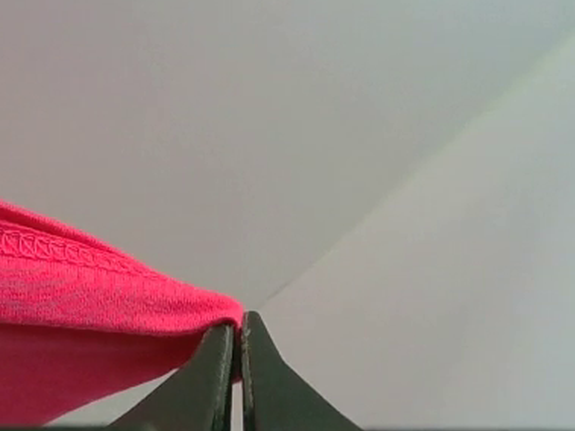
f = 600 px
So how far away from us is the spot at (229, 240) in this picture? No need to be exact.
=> 47 centimeters from the camera.
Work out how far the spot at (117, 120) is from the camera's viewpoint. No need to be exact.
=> Maybe 40 centimeters.
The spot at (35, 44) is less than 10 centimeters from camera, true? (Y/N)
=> N
